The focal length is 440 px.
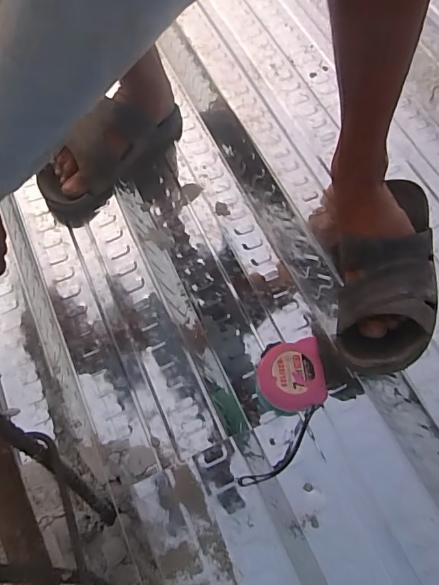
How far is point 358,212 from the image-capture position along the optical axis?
497mm

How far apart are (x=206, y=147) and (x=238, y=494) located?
500mm

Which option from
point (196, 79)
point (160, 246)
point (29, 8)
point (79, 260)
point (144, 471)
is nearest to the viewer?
point (29, 8)

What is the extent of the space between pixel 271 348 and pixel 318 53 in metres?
0.561

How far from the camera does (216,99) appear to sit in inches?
27.21

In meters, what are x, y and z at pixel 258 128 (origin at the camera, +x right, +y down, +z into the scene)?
(0.058, -0.243, 0.645)

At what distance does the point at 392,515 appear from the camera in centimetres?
48.6

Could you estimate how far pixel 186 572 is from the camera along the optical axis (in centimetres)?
41.9

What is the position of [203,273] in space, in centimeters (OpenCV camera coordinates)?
(-2.2, -2.7, 60.3)

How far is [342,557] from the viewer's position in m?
0.471

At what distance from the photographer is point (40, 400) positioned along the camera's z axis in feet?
1.826

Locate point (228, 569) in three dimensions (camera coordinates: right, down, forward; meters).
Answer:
(0.009, 0.267, 0.422)

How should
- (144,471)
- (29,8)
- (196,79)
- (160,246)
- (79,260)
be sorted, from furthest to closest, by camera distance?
(196,79)
(160,246)
(79,260)
(144,471)
(29,8)

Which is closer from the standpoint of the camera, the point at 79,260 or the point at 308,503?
the point at 308,503

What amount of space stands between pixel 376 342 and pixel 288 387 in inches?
4.34

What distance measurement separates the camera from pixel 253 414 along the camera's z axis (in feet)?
1.732

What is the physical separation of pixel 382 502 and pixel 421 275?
26.0cm

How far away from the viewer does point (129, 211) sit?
60.6 centimetres

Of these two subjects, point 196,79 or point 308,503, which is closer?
point 308,503

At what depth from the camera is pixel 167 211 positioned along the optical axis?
645mm

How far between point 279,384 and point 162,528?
0.193 meters

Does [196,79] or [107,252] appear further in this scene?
[196,79]

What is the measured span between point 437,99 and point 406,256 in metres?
0.362
